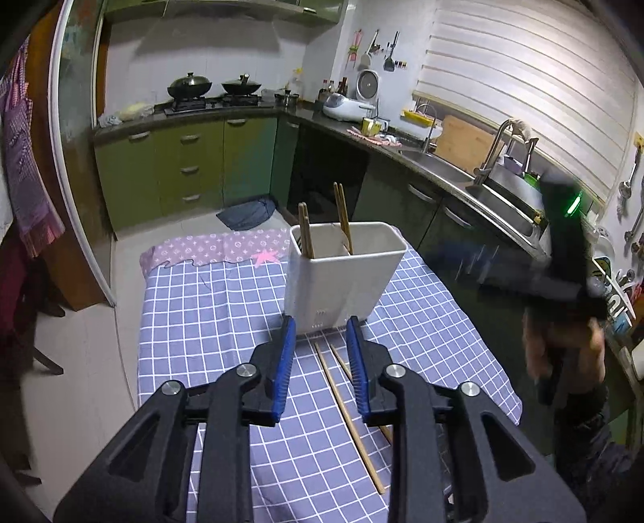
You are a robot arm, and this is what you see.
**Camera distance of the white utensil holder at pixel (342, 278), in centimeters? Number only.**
29.0

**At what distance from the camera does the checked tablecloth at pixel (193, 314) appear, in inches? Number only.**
13.8

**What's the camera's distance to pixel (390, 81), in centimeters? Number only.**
132.1

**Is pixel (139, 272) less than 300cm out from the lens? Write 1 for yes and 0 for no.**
1

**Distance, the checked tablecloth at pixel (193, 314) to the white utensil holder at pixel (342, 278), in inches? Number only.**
9.5

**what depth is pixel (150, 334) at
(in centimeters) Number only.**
30.2

